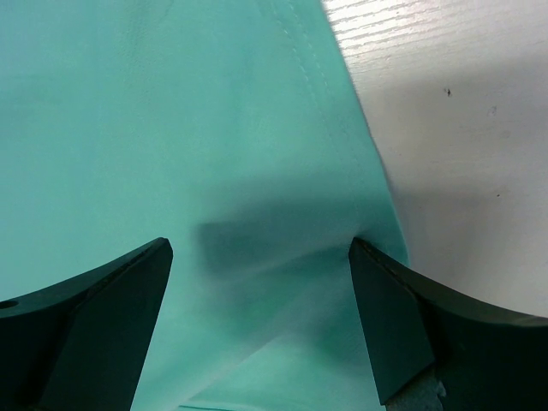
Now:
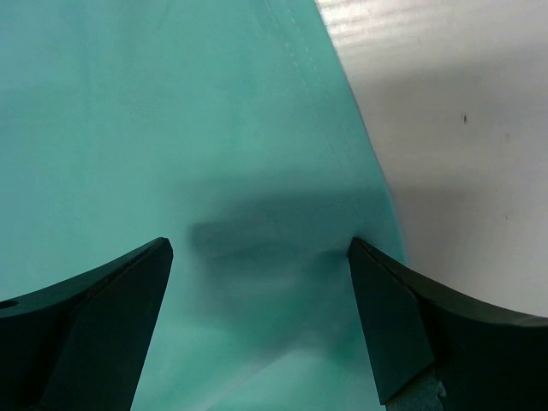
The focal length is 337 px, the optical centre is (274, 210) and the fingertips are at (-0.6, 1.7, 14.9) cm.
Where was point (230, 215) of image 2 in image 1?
[234, 215]
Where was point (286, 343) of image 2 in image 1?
[280, 334]
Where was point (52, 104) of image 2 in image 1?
[55, 94]
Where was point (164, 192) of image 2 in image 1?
[167, 189]
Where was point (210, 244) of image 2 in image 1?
[213, 243]
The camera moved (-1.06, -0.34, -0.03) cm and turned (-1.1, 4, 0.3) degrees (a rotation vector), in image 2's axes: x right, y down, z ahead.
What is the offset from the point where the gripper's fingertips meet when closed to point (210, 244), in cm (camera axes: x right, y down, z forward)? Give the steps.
In image 1: (213, 243)
Lens distortion: small
Without the rotation = (213, 243) rotated by (1.1, -4, -0.3) degrees = (189, 237)
Shift in x = 189 - 210 = -21 px
Pixels from centre = 189 - 274 = -85 px
Depth = (focal length * move right - pixels from centre * move ahead) / shift = (337 * (-1.06) - (-85) * (-0.03)) / (-21) = (-357.22 - 2.55) / (-21) = -359.77 / (-21) = 17.1 cm
Right of the camera = (x - centre x) * depth / focal length = (210 - 274) * 17.1 / 337 = -3.2 cm
Down from the camera = (y - centre y) * depth / focal length = (244 - 210) * 17.1 / 337 = 1.7 cm
From the fingertips = (right, down, depth) - fingertips = (-3.2, 1.7, 17.1) - (-0.6, 1.7, 14.9) = (-2.6, 0.0, 2.2) cm
Would closing now pinch that exact spot? maybe
